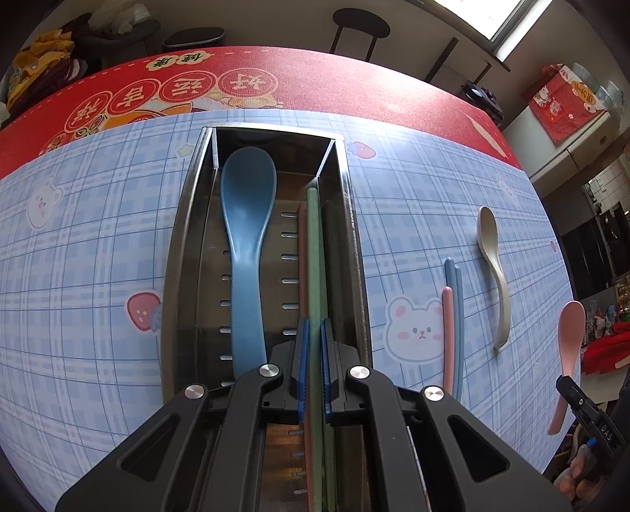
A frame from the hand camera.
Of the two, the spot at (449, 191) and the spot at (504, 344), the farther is the spot at (449, 191).
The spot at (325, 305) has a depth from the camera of 139 mm.
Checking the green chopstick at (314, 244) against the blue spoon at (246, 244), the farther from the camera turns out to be the green chopstick.
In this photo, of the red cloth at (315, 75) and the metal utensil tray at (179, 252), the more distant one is the red cloth.
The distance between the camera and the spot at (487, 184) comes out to 274 mm.
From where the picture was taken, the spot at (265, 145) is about 152 mm away.
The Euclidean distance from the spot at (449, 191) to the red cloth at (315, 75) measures 230 mm.
